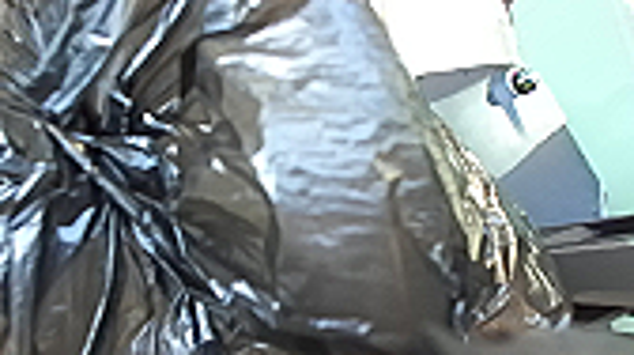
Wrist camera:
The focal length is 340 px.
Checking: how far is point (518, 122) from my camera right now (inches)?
Estimated at 21.7 inches.
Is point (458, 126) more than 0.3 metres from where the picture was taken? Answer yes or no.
Yes.
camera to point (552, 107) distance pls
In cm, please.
60.3 centimetres, roughly.
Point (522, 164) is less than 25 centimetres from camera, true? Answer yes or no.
No.
